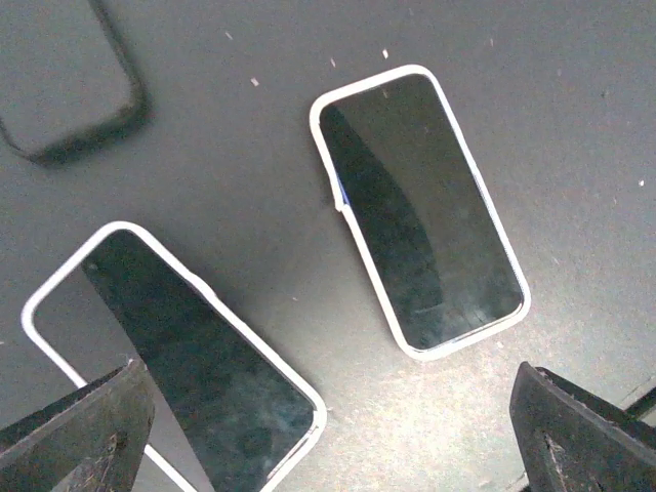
Say whether point [456, 248] is located less than 10 centimetres from the camera that shot this.
Nope
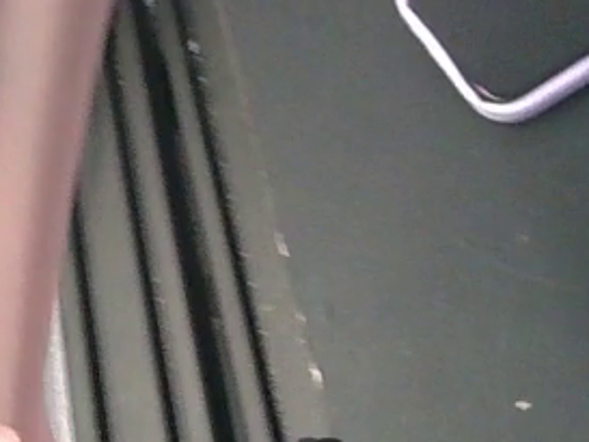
Say whether point [462, 430] is located less than 49 centimetres from the camera that shot this.
Yep
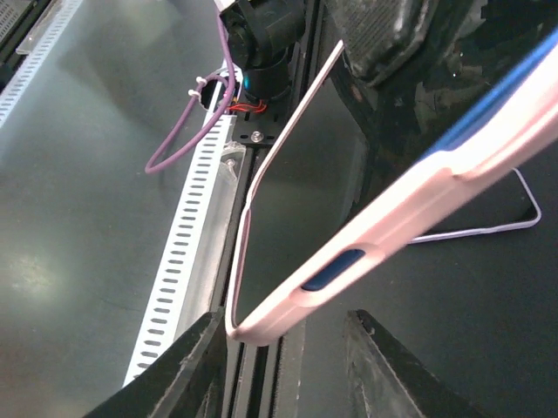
Say whether point [79, 94] is located less than 82 centimetres from the camera that shot this.
Yep
